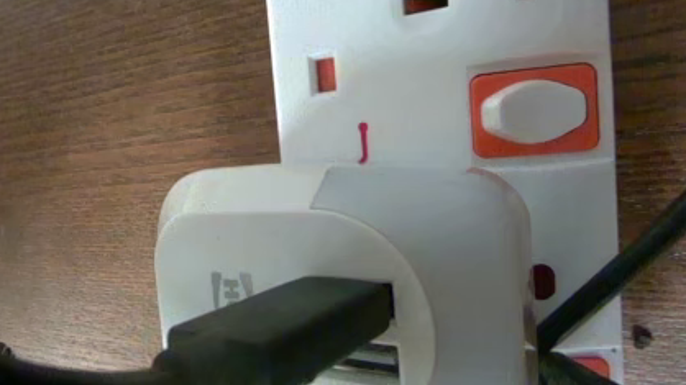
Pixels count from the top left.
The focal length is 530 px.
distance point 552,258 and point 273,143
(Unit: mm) 80 mm.
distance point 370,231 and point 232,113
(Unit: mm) 90 mm.
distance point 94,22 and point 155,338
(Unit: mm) 111 mm.
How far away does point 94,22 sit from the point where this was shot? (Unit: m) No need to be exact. 0.17 m.
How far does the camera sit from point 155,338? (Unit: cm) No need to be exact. 18 cm.
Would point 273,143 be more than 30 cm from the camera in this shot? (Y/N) N.
